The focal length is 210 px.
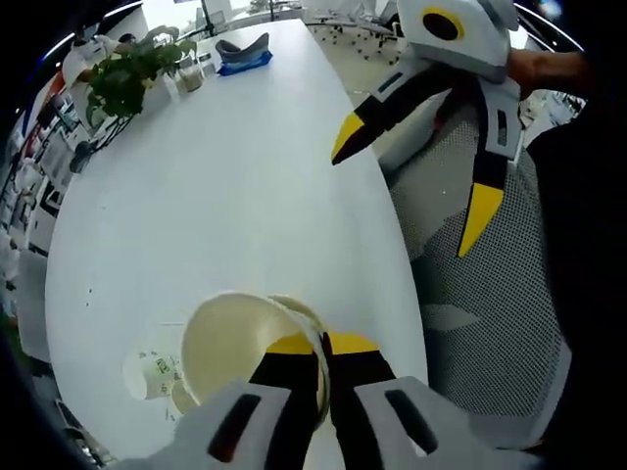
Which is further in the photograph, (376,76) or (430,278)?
(376,76)

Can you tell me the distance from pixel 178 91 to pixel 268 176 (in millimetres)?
571

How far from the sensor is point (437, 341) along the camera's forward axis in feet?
0.713

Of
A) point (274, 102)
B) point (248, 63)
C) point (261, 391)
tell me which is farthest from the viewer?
point (248, 63)

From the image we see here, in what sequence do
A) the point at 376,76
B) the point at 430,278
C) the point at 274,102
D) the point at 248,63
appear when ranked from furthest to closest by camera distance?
1. the point at 376,76
2. the point at 248,63
3. the point at 274,102
4. the point at 430,278

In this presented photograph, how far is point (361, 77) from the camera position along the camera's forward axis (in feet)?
5.809

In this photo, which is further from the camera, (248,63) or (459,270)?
(248,63)

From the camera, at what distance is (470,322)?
0.587 feet

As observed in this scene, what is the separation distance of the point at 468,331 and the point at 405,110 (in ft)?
0.812

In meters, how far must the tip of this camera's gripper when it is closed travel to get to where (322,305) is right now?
0.111

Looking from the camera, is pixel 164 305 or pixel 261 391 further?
pixel 164 305

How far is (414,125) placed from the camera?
0.779 feet

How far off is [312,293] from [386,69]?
9.374 ft

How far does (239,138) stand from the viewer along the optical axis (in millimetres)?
333

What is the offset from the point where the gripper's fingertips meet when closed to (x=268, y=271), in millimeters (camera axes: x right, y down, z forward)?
(-59, -5, 121)

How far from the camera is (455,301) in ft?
0.673

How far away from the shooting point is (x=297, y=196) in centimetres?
28.4

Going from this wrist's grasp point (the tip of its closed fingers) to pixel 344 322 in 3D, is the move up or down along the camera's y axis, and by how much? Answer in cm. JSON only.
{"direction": "down", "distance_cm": 5.2}

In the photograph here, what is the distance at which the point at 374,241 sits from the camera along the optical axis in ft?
0.851

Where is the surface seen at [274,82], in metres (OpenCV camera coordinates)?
(-0.112, -0.384, 0.414)

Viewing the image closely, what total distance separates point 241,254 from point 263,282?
0.156 ft

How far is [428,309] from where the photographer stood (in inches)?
9.45

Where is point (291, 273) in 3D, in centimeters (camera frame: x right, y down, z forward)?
(-3.3, 4.7, 24.4)

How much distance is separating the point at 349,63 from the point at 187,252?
283.3 cm

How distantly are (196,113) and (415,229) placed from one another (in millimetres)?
542

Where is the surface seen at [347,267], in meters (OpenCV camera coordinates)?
(0.034, 0.041, 0.247)

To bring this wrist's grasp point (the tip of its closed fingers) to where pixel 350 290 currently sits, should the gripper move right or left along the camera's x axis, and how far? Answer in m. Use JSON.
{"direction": "right", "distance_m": 0.039}
